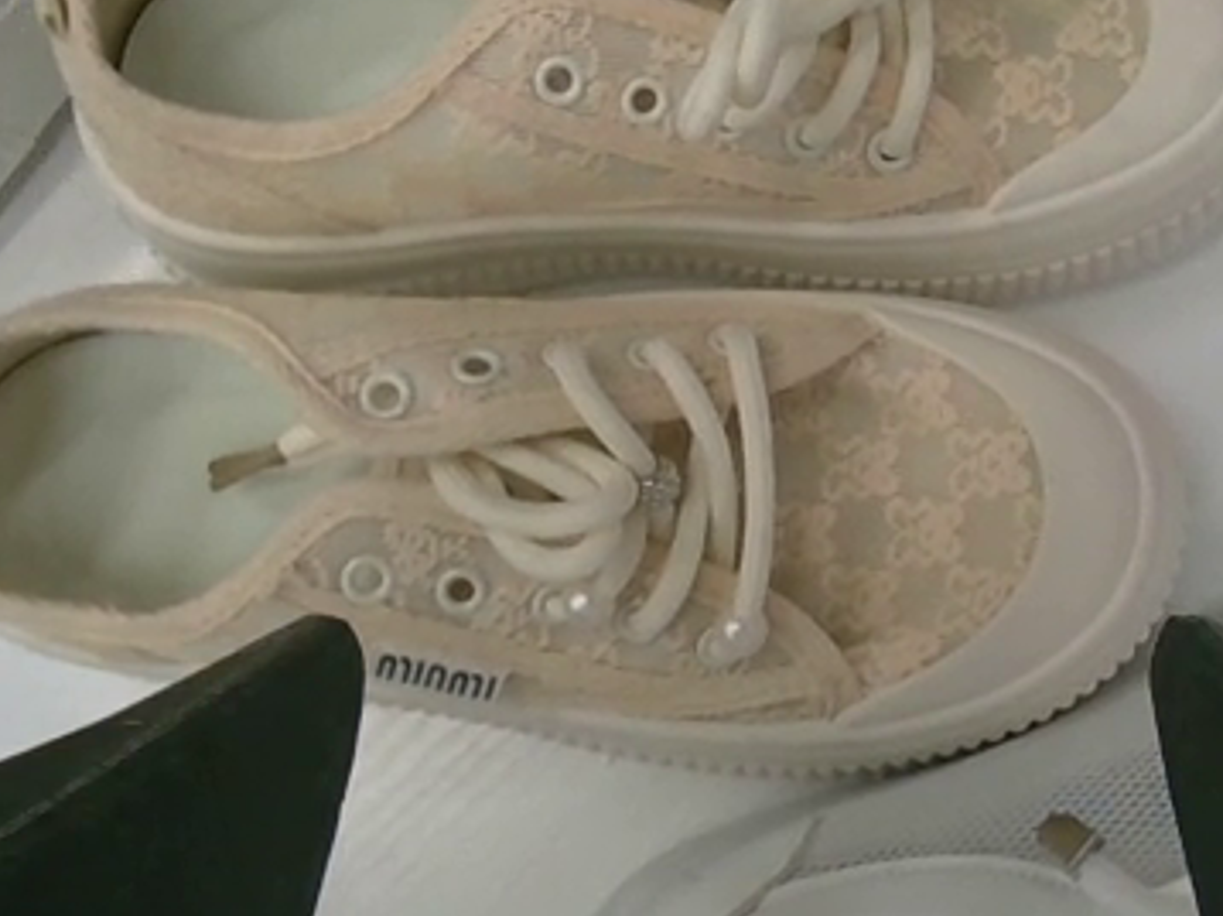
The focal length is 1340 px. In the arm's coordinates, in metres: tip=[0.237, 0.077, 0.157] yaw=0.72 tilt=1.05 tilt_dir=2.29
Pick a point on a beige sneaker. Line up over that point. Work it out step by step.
Beige sneaker: at (712, 531)
Spot straight below the gripper: (750, 683)
Offset right in the picture ≈ -0.007 m
Offset up in the picture ≈ 0.025 m
Picture right, in the arm's axes = (cos(yaw), sin(yaw)) = (cos(0.72), sin(0.72)) = (0.752, 0.659)
Picture up, in the arm's axes = (-sin(yaw), cos(yaw)) = (-0.659, 0.752)
Move = offset right × picture right + offset up × picture up = -0.007 × (0.752, 0.659) + 0.025 × (-0.659, 0.752) = (-0.022, 0.014) m
Goal = tip + move = (0.237, 0.077) + (-0.022, 0.014) = (0.215, 0.091) m
Distance to move = √((-0.022)² + 0.014²) = 0.026 m
Lined up before moving (within 0.02 m)? 0.026 ≥ 0.02, so no
